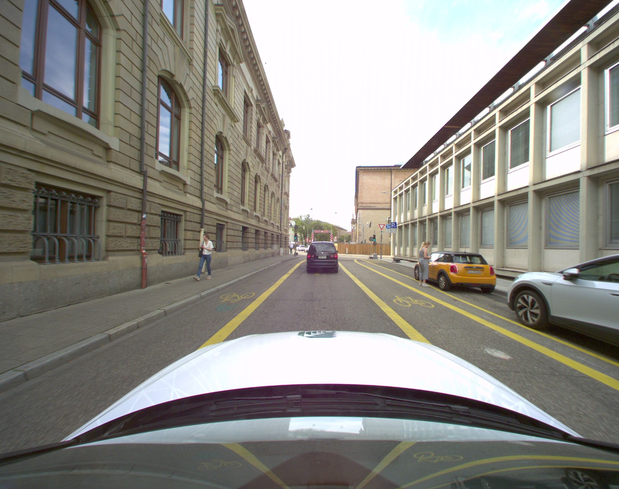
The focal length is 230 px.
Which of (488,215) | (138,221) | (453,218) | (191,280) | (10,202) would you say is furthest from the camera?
(453,218)

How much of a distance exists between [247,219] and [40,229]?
44.3ft

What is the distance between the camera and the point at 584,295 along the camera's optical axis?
3.64 m

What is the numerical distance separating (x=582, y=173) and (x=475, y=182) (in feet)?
19.4

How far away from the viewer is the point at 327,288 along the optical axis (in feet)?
26.7

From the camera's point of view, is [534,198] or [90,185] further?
[534,198]

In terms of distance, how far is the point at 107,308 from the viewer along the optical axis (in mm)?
4974

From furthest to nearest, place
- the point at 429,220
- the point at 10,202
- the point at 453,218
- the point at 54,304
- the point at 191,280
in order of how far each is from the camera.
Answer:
1. the point at 429,220
2. the point at 453,218
3. the point at 191,280
4. the point at 54,304
5. the point at 10,202

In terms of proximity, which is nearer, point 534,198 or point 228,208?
point 534,198

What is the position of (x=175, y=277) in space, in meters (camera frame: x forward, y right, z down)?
(8.80, -5.24, 1.30)

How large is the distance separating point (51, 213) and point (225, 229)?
8991mm

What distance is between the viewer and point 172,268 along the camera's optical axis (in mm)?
8535

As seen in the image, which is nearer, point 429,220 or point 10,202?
point 10,202

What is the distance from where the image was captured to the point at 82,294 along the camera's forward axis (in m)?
5.30

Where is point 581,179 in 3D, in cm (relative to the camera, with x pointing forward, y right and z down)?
(796, 920, -215)

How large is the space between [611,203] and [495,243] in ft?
14.7

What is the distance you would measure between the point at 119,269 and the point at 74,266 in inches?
46.0

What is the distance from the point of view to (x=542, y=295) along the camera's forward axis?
170 inches

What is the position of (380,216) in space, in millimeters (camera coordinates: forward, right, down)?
(48582, 13991, -5535)

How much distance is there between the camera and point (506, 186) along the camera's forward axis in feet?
38.3

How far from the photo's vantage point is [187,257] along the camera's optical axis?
376 inches

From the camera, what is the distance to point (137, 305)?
17.2 feet

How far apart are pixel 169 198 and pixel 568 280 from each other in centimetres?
1075
